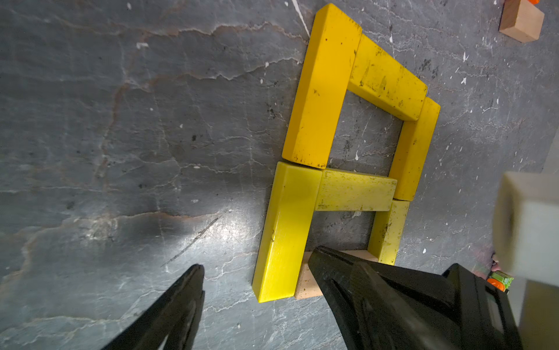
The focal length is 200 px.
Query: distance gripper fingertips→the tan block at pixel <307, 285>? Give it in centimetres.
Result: 6.8
